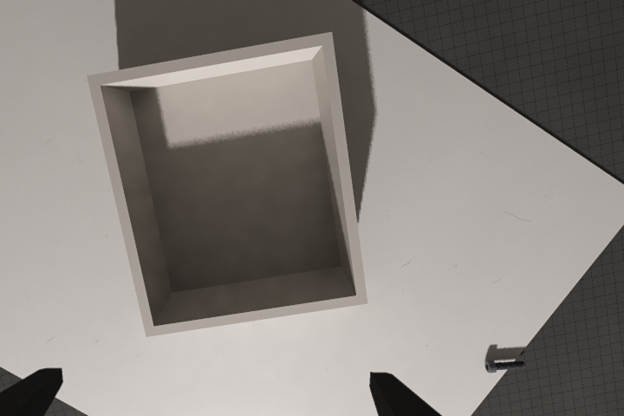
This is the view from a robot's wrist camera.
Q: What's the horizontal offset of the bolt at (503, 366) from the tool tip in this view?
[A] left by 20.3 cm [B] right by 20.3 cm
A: [B]
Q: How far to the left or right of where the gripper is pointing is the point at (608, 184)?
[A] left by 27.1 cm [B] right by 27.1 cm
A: [B]
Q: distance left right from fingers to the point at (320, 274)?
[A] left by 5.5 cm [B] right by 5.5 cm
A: [B]
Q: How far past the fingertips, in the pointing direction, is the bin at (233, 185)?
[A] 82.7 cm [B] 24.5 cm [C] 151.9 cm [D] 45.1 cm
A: [B]
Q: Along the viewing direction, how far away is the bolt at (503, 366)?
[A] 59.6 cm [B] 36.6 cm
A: [B]
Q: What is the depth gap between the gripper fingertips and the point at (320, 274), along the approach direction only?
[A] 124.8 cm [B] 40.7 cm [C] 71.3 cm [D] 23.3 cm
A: [D]
